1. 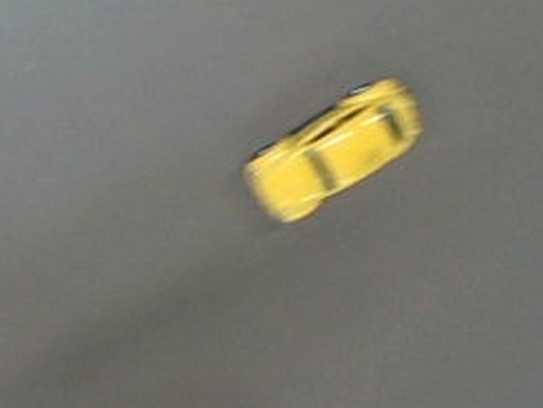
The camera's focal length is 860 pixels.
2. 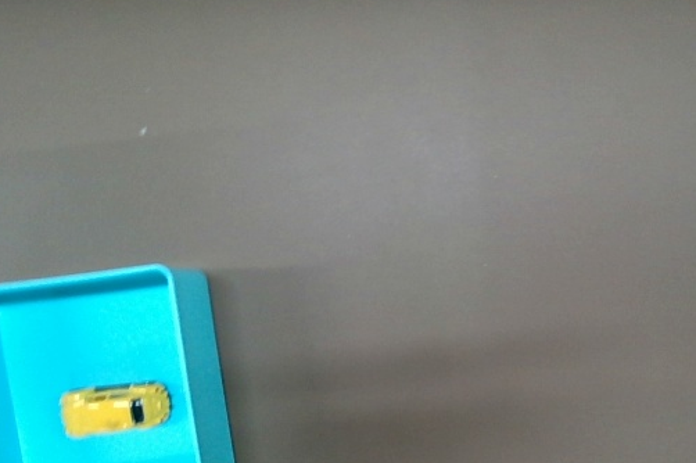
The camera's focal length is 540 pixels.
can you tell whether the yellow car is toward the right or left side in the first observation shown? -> right
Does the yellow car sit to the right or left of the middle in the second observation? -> left
